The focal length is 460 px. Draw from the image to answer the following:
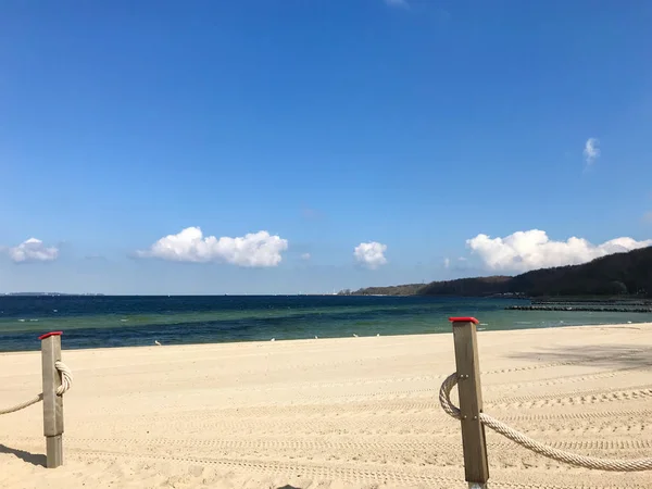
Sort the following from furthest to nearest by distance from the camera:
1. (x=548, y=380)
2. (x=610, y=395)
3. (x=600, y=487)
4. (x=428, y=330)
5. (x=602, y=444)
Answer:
(x=428, y=330), (x=548, y=380), (x=610, y=395), (x=602, y=444), (x=600, y=487)

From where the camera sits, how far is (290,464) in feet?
17.3

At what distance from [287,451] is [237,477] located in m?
0.99

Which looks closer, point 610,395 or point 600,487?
point 600,487

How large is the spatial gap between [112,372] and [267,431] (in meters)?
9.39

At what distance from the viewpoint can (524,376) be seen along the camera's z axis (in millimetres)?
10977

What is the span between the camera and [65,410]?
898 cm

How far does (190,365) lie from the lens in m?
15.0

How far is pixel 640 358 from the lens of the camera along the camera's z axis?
1398 cm

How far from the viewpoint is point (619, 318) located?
5250 cm

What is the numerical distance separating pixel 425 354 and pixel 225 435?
11166 mm

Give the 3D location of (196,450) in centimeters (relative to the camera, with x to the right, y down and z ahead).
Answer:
(-167, 265, 596)

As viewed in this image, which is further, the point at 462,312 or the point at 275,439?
the point at 462,312

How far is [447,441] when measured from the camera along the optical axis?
5918 millimetres

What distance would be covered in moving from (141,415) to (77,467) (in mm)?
2919

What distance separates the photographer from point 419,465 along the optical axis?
16.8 ft

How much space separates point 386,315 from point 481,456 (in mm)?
59608

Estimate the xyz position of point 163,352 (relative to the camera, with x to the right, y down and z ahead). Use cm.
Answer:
(-683, 455, 1948)

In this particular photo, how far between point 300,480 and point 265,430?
2219 millimetres

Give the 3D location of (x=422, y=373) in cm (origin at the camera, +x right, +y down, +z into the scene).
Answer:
(251, 336, 1210)

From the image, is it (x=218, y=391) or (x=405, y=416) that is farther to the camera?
(x=218, y=391)

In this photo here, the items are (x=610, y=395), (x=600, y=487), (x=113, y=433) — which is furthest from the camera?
(x=610, y=395)

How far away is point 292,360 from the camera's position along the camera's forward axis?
51.5 feet
